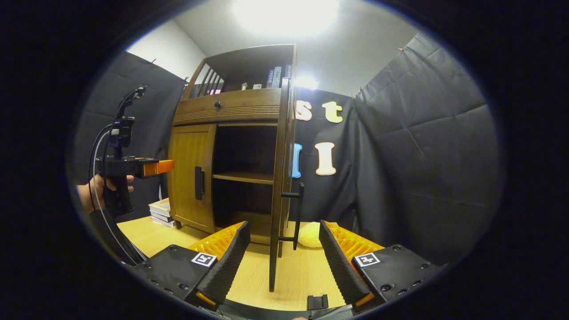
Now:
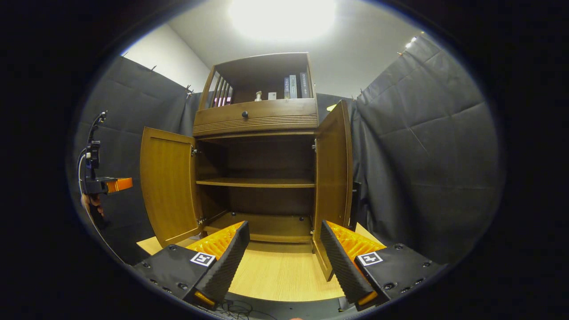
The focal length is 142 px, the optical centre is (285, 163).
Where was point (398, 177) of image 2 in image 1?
[390, 183]
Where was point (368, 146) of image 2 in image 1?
[362, 146]
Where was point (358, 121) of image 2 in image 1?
[355, 120]
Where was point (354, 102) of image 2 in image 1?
[352, 101]
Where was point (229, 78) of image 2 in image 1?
[219, 70]
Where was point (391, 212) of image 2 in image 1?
[379, 221]
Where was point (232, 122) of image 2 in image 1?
[208, 111]
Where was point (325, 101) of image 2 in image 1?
[321, 98]
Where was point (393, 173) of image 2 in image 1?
[386, 177]
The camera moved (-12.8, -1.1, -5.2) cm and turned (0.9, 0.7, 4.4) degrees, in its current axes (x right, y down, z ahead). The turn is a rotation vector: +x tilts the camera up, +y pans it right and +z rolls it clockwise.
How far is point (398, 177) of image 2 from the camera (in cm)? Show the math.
Match in image 1: (390, 183)
Lens distortion: too large to triangulate
Estimated depth ≈ 73.5 cm
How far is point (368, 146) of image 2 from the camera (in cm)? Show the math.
Match in image 1: (362, 146)
Lens distortion: too large to triangulate
Estimated depth ≈ 104.5 cm
